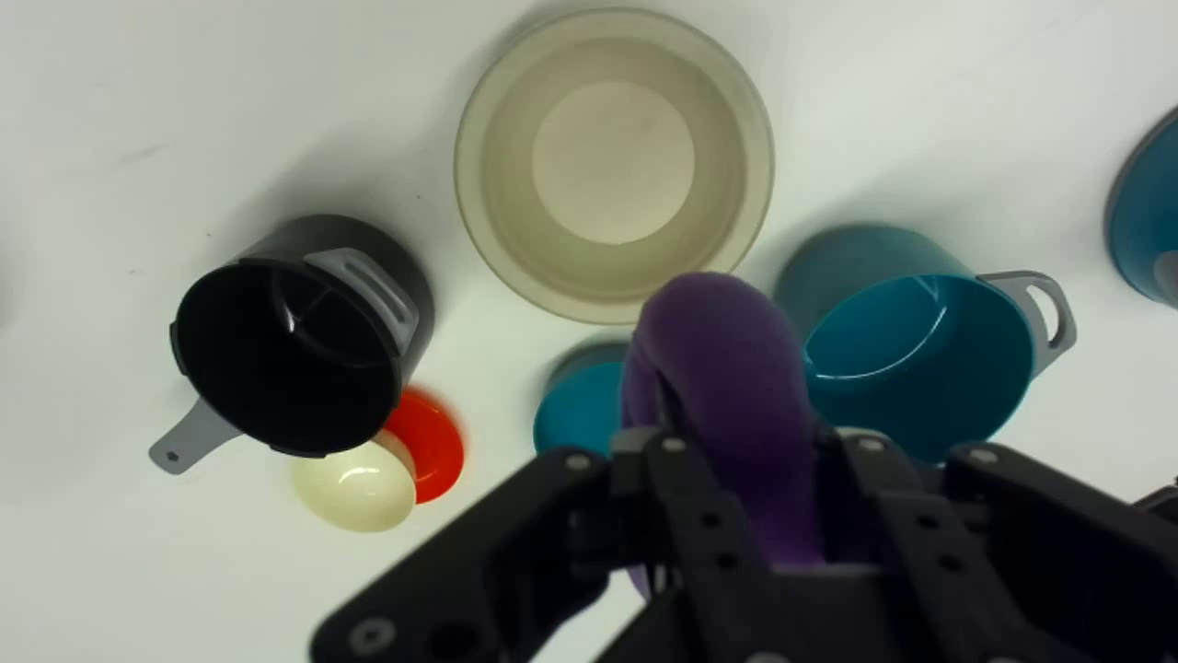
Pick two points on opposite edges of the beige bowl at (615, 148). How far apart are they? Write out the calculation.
True size ≈ 16.4 cm
Edge pixels: (471, 235), (752, 86)
Apparent size = sqrt((752 - 471)^2 + (235 - 86)^2) = 318 px
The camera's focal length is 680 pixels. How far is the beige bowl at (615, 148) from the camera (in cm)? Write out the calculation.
Distance = focal length * true size / apparent size = 680 * 16.4 / 318 = 35.1 cm
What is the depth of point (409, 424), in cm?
44.2
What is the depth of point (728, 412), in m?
0.142
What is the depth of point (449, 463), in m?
0.454
